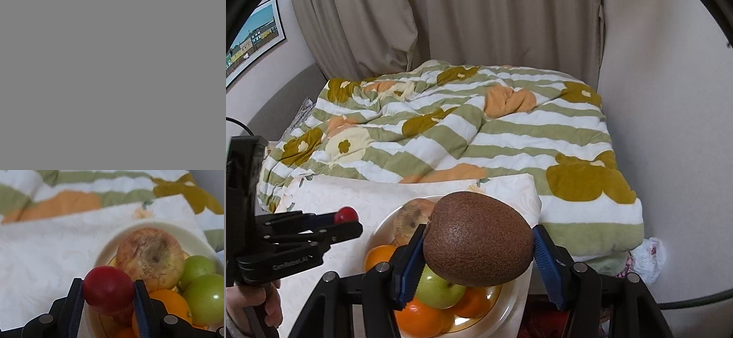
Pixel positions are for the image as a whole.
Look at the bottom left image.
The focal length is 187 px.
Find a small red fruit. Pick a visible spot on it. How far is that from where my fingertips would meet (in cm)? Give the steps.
Where the fingertips would meet: at (108, 285), depth ≈ 13.1 cm
Small red fruit: at (107, 292), depth ≈ 10.2 cm
Ahead = object depth - fingertip depth = 10.2 - 13.1 = -2.9 cm
Right of the fingertips ≈ -0.1 cm
Down from the fingertips ≈ -0.3 cm
Total distance = sqrt(ahead^2 + right^2 + down^2) = sqrt((-2.9)^2 + (-0.1)^2 + (-0.3)^2) = 2.9 cm
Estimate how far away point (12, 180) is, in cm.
38.3
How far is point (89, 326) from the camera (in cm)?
15.4
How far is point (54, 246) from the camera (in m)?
0.219
